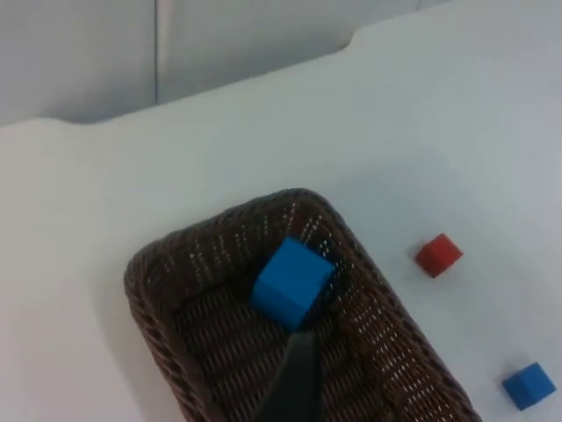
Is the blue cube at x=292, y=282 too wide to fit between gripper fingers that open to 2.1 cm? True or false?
True.
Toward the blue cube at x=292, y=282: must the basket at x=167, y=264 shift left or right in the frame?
right
